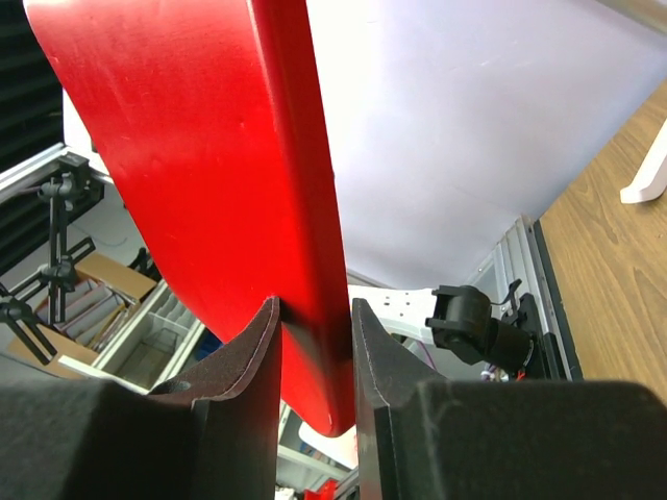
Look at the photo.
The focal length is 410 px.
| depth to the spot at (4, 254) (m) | 2.664 |
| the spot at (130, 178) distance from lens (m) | 0.216 |
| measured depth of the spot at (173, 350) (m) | 2.341 |
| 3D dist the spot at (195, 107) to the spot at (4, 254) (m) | 3.325 |
